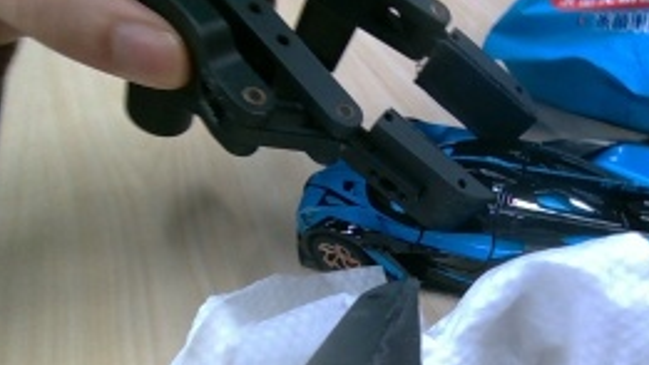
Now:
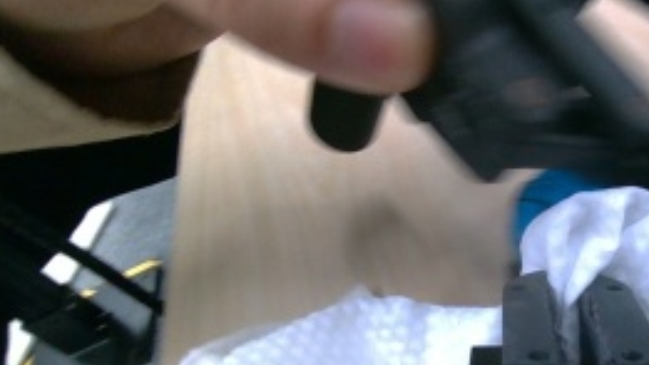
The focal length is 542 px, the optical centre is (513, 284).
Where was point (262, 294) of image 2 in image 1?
[80, 265]
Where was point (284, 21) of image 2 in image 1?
[77, 37]
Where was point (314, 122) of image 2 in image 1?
[133, 115]
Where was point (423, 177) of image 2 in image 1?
[240, 169]
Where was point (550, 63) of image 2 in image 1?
[277, 80]
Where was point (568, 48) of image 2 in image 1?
[287, 71]
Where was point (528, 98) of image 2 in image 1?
[253, 100]
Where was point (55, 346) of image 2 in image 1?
out of view
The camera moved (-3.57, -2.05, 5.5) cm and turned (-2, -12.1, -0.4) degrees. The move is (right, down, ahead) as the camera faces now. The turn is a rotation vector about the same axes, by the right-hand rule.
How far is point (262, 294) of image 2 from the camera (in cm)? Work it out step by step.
In image 1: (80, 265)
Lens distortion: small
Without the rotation = (80, 265) rotated by (2, 12.1, 0.4) degrees = (242, 247)
Disparity in y = 247 - 294 = -47 px
Pixels from centre = 247 - 284 = -37 px
Depth = (focal length · move down - pixels from centre · move ahead) / disparity = (542 · (-2.05) - (-37) · 5.5) / (-47) = (-1111.1 - (-203.5)) / (-47) = -907.6 / (-47) = 19.3 cm
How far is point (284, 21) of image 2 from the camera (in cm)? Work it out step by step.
In image 1: (77, 37)
Lens distortion: small
Without the rotation = (77, 37) rotated by (2, 12.1, 0.4) degrees = (237, 45)
Disparity in x = 237 - 284 = -47 px
Pixels from centre = 237 - 513 = -276 px
Depth = (focal length · move right - pixels from centre · move ahead) / disparity = (542 · (-3.57) - (-276) · 5.5) / (-47) = (-1934.94 - (-1518)) / (-47) = -416.94 / (-47) = 8.9 cm
